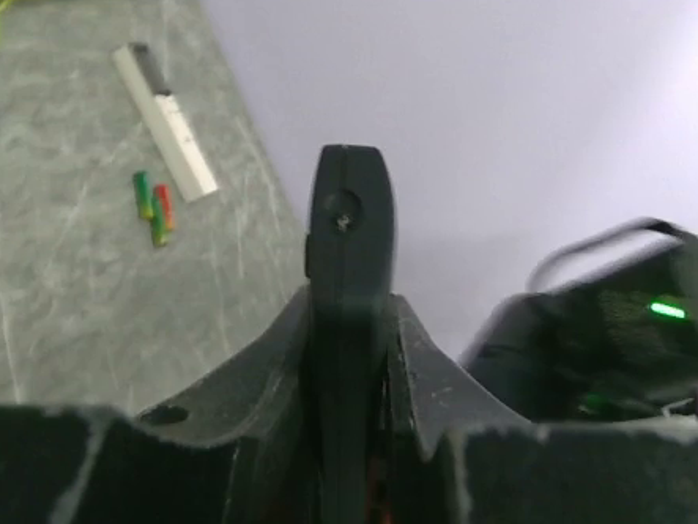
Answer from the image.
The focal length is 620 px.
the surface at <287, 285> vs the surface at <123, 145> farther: The surface at <287, 285>.
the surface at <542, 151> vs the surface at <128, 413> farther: The surface at <542, 151>.
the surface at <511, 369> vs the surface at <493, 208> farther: The surface at <493, 208>.
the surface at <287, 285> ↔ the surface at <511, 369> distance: 49 cm.
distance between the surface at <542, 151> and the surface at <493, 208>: 9 cm.
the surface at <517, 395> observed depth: 24 cm.
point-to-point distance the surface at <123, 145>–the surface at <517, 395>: 42 cm.
